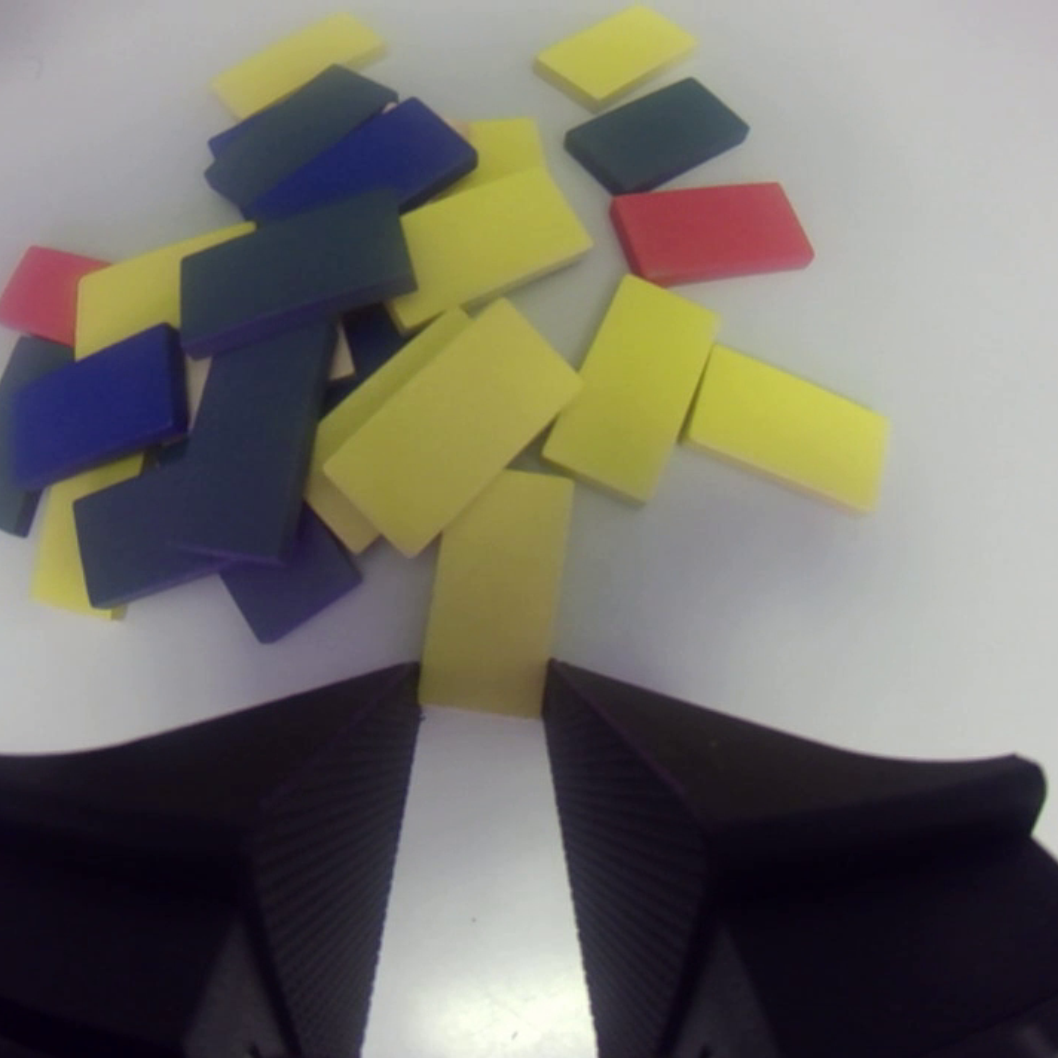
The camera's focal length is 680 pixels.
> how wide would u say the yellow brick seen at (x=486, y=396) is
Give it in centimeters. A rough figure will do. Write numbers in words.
Two centimetres
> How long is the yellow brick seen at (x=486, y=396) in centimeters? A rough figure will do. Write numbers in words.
Four centimetres
